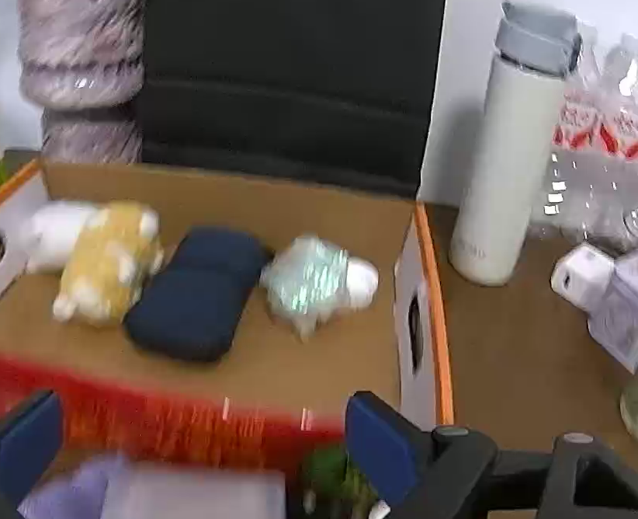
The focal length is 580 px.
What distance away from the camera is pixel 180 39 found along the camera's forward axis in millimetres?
461

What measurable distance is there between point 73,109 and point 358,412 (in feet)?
1.524

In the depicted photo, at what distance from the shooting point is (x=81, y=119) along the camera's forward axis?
20.13 inches

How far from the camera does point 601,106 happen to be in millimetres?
507

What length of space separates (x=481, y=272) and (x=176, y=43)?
1.080 ft

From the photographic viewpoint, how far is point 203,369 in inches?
14.56

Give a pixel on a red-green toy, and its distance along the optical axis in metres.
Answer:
[336, 488], 0.275 metres

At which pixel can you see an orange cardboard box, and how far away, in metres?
(126, 402), 0.267 metres

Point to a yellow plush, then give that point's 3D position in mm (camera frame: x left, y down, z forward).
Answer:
[107,270], at (144, 8, 376)

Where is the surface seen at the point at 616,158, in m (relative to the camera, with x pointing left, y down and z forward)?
(-0.304, -0.098, 0.522)

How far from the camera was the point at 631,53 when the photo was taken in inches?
19.29

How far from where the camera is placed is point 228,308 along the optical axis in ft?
1.264

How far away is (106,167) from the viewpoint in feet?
1.478

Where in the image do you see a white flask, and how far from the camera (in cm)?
[507, 154], 43.9 cm

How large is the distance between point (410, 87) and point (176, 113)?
207mm

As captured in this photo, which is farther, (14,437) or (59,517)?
(59,517)

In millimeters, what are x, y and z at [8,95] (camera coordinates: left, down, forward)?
(379, -209, 624)

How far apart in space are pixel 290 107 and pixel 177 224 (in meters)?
0.139

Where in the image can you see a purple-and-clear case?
(188, 507)

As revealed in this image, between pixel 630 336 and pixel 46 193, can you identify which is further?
pixel 46 193

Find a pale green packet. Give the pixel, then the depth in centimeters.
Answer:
(313, 282), 39.0 centimeters

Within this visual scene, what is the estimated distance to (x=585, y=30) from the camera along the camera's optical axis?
48.3 cm

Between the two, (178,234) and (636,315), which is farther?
(178,234)
